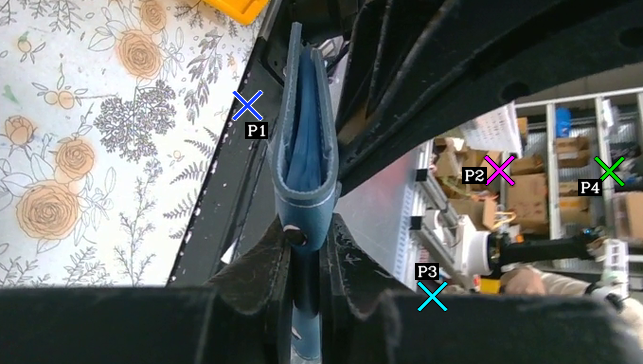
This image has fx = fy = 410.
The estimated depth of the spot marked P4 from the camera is 3.69 metres.
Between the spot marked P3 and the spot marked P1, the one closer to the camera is the spot marked P3.
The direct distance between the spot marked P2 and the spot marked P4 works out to 0.92 metres.
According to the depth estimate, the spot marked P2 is 4.02 metres from the camera.
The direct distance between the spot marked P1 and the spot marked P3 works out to 0.44 metres.
